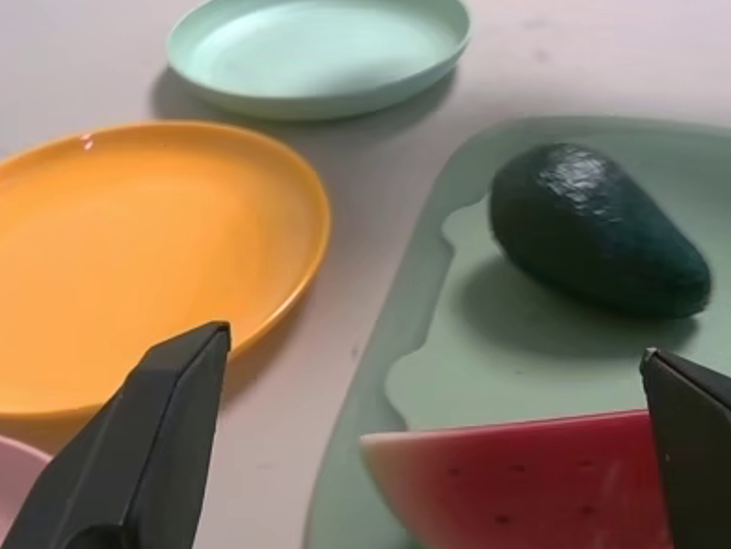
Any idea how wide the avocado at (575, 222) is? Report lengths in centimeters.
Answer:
4.4 centimeters
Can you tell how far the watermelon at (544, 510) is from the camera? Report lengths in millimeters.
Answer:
166 millimeters
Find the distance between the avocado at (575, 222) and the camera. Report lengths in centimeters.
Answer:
24.1 centimeters
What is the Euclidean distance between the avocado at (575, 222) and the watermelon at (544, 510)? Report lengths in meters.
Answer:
0.110 meters
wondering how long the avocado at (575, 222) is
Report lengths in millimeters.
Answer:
77 millimeters
